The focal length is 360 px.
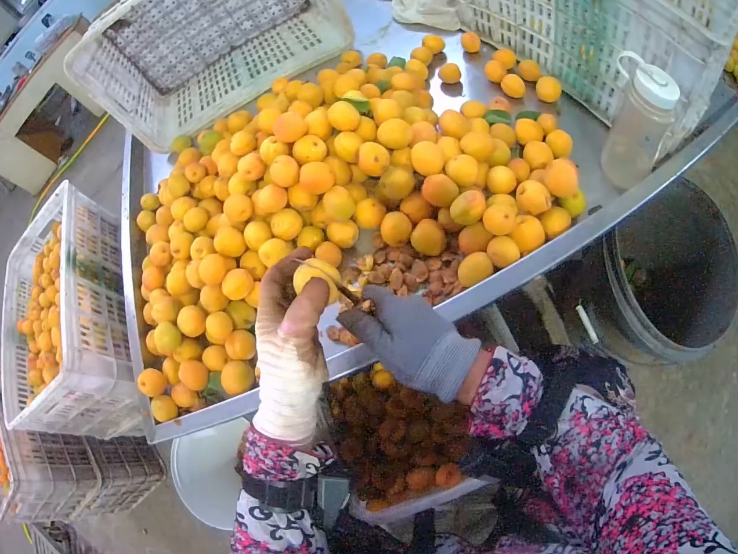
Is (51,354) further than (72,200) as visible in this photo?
No

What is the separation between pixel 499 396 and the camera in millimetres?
250

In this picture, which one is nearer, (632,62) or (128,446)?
(632,62)

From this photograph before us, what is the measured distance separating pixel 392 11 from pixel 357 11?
86 millimetres

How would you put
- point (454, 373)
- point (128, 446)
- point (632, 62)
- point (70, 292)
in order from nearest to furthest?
point (454, 373) < point (632, 62) < point (70, 292) < point (128, 446)

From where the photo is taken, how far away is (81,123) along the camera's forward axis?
5.724ft

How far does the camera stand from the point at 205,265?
438mm

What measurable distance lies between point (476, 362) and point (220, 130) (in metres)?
0.613

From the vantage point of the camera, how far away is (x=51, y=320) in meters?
0.478

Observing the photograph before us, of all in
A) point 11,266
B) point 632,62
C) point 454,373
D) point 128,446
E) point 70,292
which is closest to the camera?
point 454,373

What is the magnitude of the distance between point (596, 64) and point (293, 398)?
611 millimetres

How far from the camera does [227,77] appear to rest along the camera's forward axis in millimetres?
701

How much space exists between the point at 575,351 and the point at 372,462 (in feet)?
1.575

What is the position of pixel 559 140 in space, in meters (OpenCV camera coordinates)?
(0.281, -0.190, 0.432)

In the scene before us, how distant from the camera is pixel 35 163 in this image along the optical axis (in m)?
1.503

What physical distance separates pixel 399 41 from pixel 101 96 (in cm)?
61.9

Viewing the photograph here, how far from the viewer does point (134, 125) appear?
577 millimetres

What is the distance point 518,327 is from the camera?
2.531 feet

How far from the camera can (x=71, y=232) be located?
519 millimetres

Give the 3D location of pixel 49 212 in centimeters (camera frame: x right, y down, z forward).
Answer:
(-76.1, -15.3, 58.7)

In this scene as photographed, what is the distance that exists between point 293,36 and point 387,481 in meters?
0.948

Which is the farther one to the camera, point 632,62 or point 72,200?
point 72,200

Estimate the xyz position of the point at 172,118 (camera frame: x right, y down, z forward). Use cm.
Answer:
(-46.5, -38.7, 70.3)
